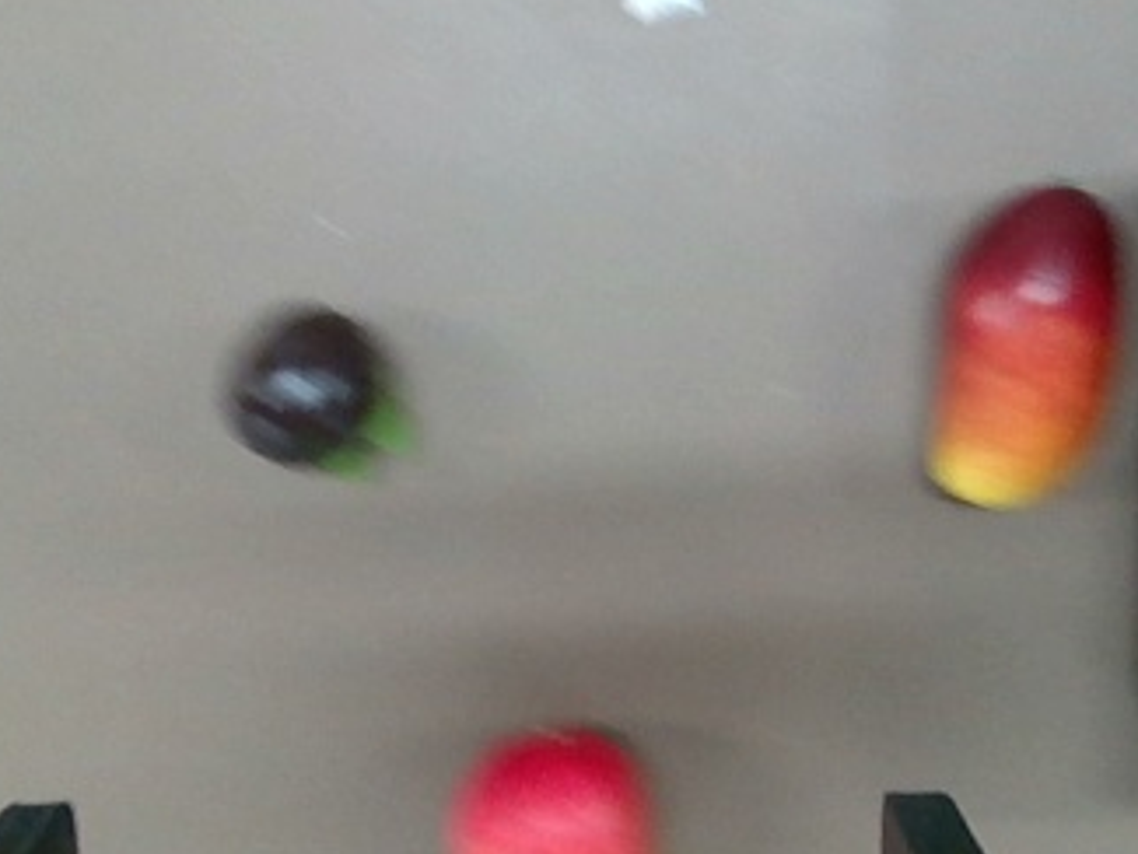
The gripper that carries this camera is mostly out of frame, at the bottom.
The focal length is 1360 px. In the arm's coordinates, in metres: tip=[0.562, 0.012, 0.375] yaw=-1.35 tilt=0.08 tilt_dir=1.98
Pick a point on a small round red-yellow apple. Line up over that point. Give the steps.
Small round red-yellow apple: pixel (551, 824)
Where the gripper would land: (621, 373)
Error right in the image ≈ -0.026 m
Error up in the image ≈ -0.158 m
Image right, in the arm's axes = (cos(yaw), sin(yaw)) = (cos(-1.35), sin(-1.35)) = (0.219, -0.976)
Image up, in the arm's axes = (-sin(yaw), cos(yaw)) = (0.976, 0.219)
Move = error right × image right + error up × image up = -0.026 × (0.219, -0.976) + (-0.158) × (0.976, 0.219) = (-0.160, -0.009) m
Goal = tip + move = (0.562, 0.012) + (-0.160, -0.009) = (0.402, 0.003) m
Length of the move = √((-0.160)² + (-0.009)²) = 0.160 m
Lined up before the move (within 0.02 m)? 0.160 ≥ 0.02, so no
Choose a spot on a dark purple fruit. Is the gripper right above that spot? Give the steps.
Dark purple fruit: pixel (309, 379)
Where the gripper would land: (621, 373)
Error right in the image ≈ -0.111 m
Error up in the image ≈ 0.008 m
Image right, in the arm's axes = (cos(yaw), sin(yaw)) = (cos(-1.35), sin(-1.35)) = (0.219, -0.976)
Image up, in the arm's axes = (-sin(yaw), cos(yaw)) = (0.976, 0.219)
Move = error right × image right + error up × image up = -0.111 × (0.219, -0.976) + 0.008 × (0.976, 0.219) = (-0.017, 0.110) m
Goal = tip + move = (0.562, 0.012) + (-0.017, 0.110) = (0.545, 0.122) m
Length of the move = √((-0.017)² + 0.110²) = 0.111 m
Lined up (within 0.02 m)? 0.111 ≥ 0.02, so no
